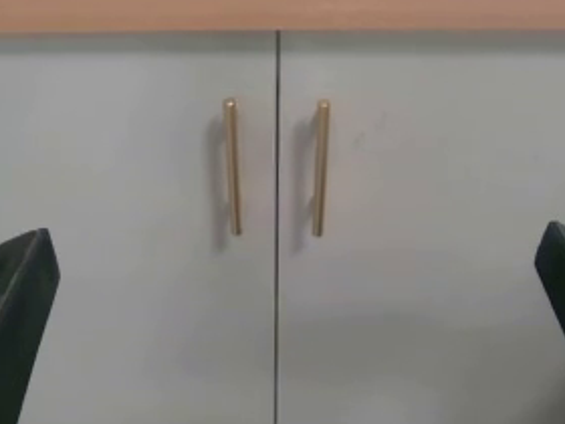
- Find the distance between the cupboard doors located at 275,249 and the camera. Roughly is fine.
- approx. 70 centimeters
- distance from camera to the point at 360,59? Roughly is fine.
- approx. 56 centimeters
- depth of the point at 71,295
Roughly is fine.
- approx. 74 centimeters
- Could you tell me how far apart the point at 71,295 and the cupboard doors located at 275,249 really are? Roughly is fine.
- approx. 25 centimeters
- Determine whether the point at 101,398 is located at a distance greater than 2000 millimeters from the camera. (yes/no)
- no
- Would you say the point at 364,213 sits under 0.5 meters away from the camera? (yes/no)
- no
